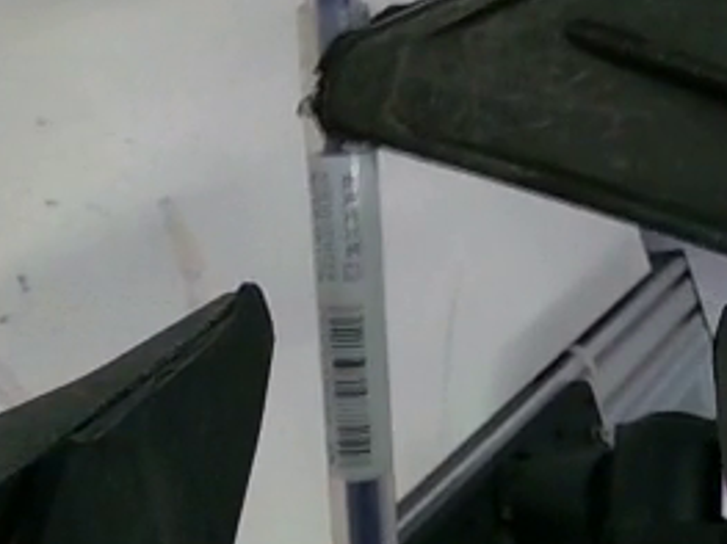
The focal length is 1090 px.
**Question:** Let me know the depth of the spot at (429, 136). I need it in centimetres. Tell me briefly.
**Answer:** The spot at (429, 136) lies at roughly 14.9 cm from the camera.

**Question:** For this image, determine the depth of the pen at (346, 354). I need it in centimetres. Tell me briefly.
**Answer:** The estimated depth of the pen at (346, 354) from the camera is 15.7 cm.

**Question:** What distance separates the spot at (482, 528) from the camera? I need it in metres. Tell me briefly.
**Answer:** From the lens, the spot at (482, 528) is about 0.598 m away.

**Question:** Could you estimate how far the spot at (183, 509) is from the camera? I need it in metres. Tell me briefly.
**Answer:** The spot at (183, 509) has a depth from the camera of 0.122 m.

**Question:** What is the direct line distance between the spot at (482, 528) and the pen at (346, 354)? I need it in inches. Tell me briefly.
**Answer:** From the spot at (482, 528) to the pen at (346, 354) it is 18.2 in.

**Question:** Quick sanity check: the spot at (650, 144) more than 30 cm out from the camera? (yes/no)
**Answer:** No

